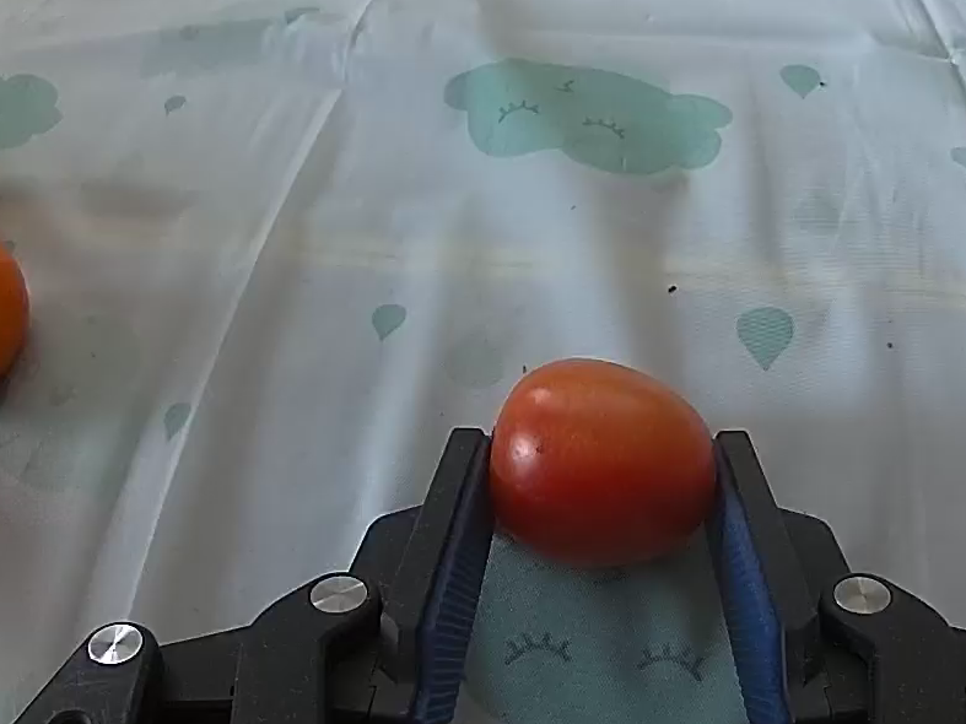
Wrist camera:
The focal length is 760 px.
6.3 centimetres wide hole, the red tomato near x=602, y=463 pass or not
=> yes
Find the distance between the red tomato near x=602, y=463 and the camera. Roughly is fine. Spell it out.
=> ten centimetres
